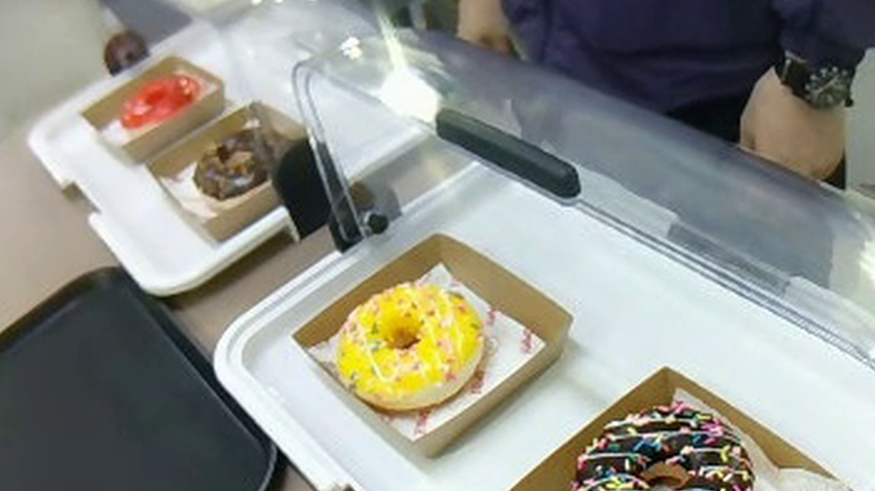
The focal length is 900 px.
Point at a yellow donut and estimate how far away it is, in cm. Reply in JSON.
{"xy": [410, 345], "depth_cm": 56.6}
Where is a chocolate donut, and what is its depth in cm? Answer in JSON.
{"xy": [666, 482], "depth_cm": 44.4}
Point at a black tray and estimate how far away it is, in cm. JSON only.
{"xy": [78, 462], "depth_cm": 57.9}
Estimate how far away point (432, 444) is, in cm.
51.8
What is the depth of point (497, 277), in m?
0.590
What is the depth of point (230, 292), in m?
0.678
